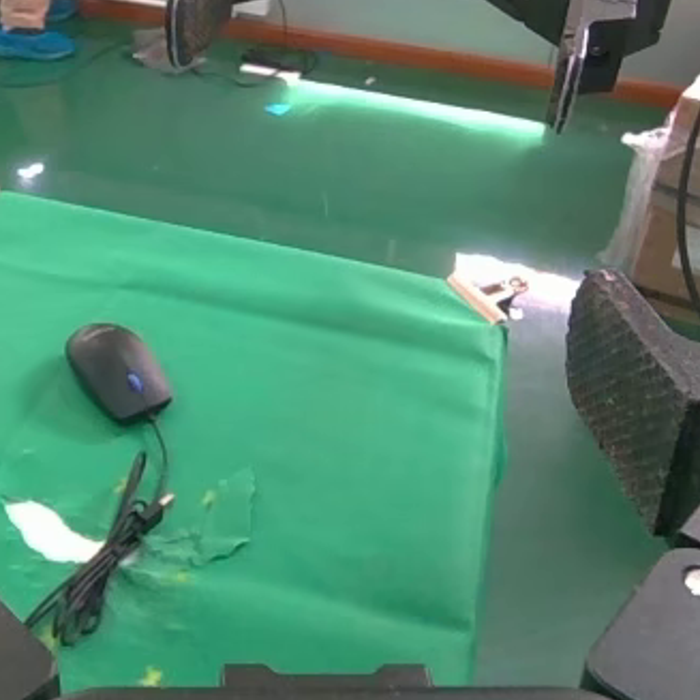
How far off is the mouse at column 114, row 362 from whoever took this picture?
72.2 cm.

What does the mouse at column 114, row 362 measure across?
5.6 cm.

